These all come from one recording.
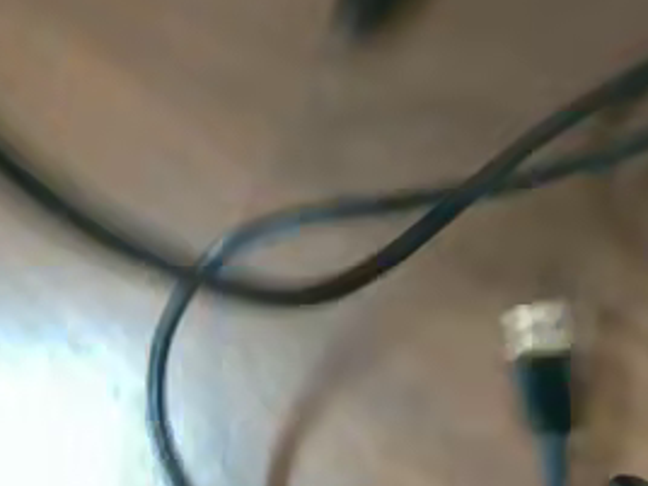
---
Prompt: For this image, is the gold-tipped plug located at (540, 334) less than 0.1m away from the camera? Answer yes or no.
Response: No

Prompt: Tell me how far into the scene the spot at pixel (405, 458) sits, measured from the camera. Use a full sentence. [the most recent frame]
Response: The z-distance from the camera to the spot at pixel (405, 458) is 0.234m.

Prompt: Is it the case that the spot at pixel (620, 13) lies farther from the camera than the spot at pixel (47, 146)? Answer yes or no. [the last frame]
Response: No

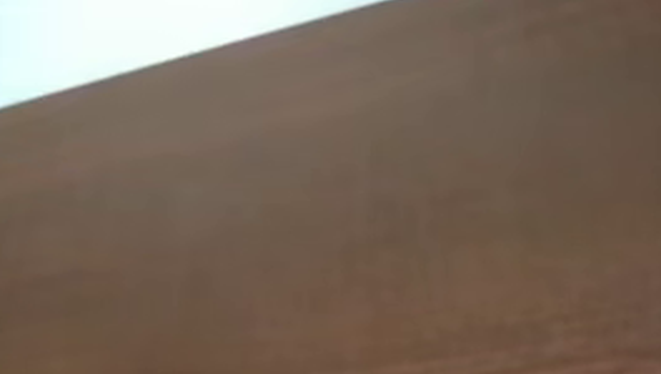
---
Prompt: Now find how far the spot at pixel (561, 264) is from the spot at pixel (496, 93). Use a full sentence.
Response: The spot at pixel (496, 93) and the spot at pixel (561, 264) are 0.170m apart.

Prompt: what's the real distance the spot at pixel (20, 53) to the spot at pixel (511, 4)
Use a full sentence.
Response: The distance from the spot at pixel (20, 53) to the spot at pixel (511, 4) is 0.430m.

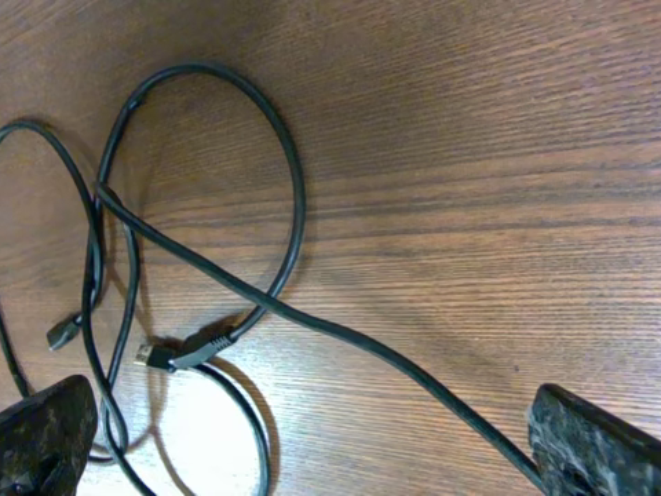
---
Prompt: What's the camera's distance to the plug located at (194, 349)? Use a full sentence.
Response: The camera's distance to the plug located at (194, 349) comes out to 0.259m.

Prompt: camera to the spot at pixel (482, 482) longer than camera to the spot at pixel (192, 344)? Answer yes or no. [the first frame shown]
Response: No

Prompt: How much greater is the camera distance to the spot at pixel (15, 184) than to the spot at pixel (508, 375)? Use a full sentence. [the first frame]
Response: How much farther the spot at pixel (15, 184) is than the spot at pixel (508, 375) from the camera: 0.128m.

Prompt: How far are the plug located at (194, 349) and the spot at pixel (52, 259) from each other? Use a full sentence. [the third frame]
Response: A string stretched from the plug located at (194, 349) to the spot at pixel (52, 259) would measure 0.151m.

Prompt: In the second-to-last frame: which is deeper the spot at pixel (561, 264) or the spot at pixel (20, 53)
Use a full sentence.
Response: Of the spot at pixel (561, 264) and the spot at pixel (20, 53), the camera is farther from the spot at pixel (20, 53).

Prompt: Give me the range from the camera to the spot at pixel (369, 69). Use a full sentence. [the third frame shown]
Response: The distance between the lens and the spot at pixel (369, 69) is 0.193m.

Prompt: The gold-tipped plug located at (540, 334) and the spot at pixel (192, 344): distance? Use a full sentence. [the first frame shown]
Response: The vector from the gold-tipped plug located at (540, 334) to the spot at pixel (192, 344) has a length of 0.121m.

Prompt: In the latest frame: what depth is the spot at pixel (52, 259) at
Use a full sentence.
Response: The spot at pixel (52, 259) has a depth from the camera of 0.324m.

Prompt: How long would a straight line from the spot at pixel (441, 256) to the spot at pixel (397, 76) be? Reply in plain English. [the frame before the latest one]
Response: Straight-line distance, the spot at pixel (441, 256) to the spot at pixel (397, 76): 0.198m.

